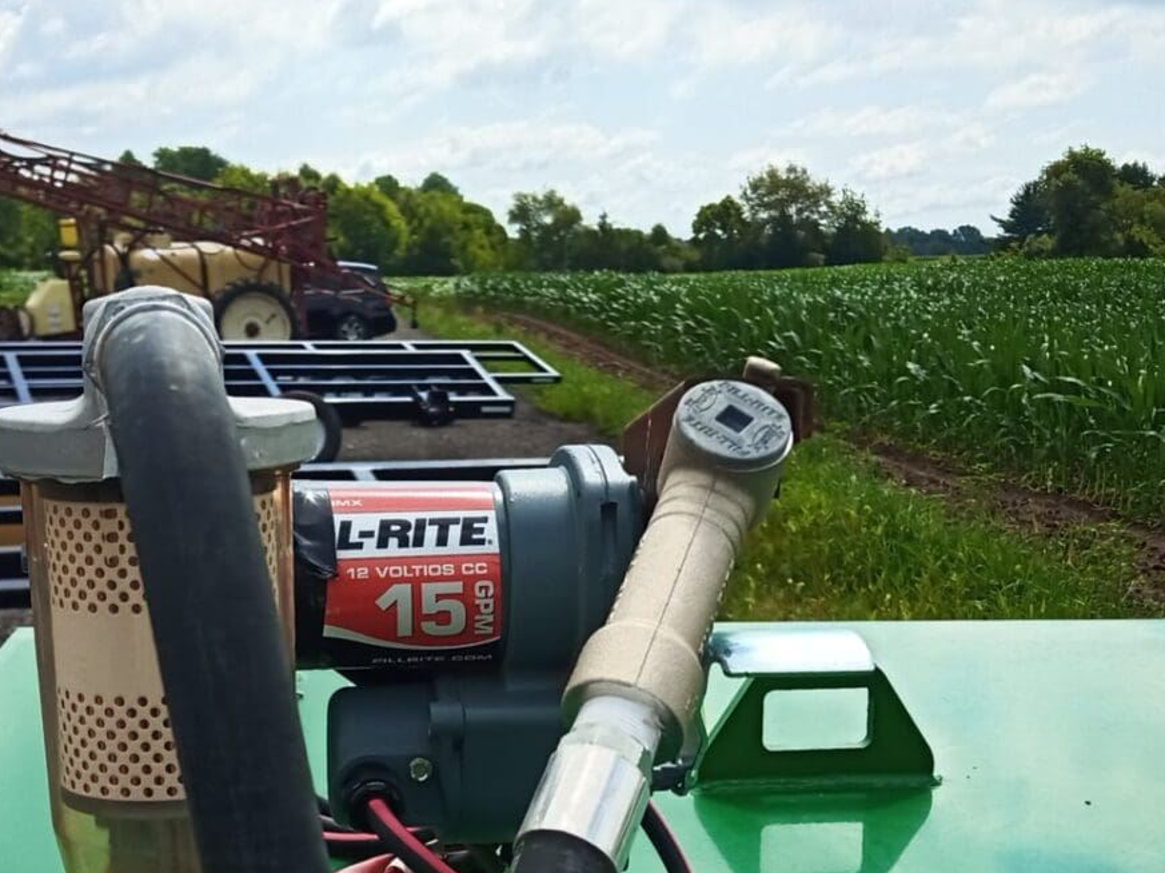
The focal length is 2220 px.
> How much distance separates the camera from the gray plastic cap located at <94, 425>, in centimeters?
80.9 centimeters
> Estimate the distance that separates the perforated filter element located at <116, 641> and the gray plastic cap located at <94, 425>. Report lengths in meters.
0.090 meters
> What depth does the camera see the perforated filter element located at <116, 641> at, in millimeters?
854 millimeters
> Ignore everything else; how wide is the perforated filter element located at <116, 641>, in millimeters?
96 millimeters
